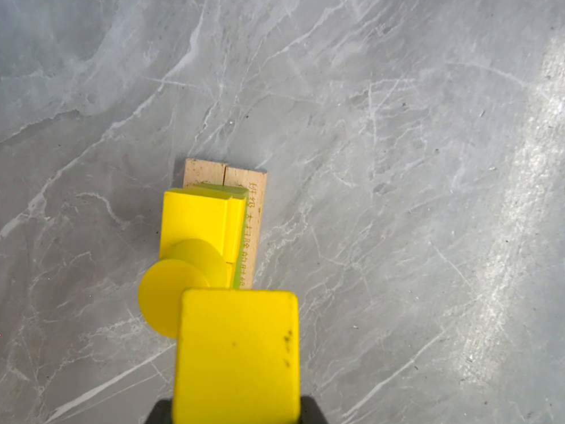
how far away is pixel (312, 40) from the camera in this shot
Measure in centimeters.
22.5 centimeters.
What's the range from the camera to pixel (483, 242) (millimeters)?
241 millimeters.
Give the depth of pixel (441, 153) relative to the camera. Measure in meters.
0.233 meters.
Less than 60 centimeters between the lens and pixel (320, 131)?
Yep.
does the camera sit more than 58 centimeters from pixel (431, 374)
Nope.
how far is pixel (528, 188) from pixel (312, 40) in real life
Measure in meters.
0.145 meters.
